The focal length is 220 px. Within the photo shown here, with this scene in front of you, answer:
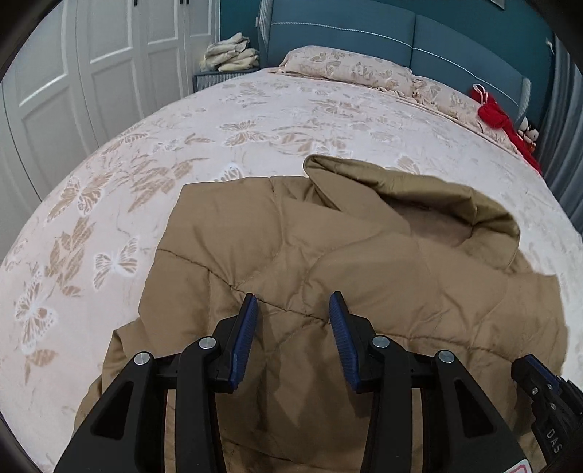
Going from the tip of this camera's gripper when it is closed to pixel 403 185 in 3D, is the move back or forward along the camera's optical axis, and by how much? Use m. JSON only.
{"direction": "forward", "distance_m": 0.071}

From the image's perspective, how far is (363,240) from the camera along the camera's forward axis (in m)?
0.13

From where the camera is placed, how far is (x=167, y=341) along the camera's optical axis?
0.09m

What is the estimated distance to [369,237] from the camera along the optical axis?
12.9 centimetres

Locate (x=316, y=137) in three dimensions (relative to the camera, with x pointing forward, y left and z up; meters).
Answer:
(0.362, -0.042, 0.186)

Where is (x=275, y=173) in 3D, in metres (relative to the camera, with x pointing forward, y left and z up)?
(0.281, 0.022, 0.092)

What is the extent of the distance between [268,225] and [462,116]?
3.939 ft

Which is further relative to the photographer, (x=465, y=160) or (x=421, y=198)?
(x=465, y=160)

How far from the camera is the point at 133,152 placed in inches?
12.18

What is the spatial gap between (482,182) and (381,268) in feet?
1.52

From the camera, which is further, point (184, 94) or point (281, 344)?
point (184, 94)

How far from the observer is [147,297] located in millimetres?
105

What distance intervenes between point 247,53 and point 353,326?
1641 millimetres

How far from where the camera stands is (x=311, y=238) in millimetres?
130

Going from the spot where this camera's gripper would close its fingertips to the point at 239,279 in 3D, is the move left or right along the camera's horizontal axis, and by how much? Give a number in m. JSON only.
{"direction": "left", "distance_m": 0.028}

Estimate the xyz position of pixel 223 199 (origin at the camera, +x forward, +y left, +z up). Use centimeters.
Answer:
(15.8, 5.1, 3.3)

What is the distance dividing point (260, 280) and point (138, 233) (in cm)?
17.2

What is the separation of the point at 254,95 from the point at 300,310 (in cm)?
66.2

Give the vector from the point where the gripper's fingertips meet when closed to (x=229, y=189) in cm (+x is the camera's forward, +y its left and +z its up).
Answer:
(3.7, 4.9, 7.7)

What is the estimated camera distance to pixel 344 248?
123mm

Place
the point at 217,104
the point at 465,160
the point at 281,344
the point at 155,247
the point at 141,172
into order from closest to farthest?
the point at 281,344, the point at 155,247, the point at 141,172, the point at 465,160, the point at 217,104

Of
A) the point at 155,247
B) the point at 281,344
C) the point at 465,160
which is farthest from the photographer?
the point at 465,160

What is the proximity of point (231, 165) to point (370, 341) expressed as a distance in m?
0.28

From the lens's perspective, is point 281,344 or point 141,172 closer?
point 281,344

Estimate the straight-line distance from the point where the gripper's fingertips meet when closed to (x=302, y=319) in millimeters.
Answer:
28

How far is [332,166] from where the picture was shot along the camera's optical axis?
0.686ft

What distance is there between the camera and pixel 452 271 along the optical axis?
0.371 feet
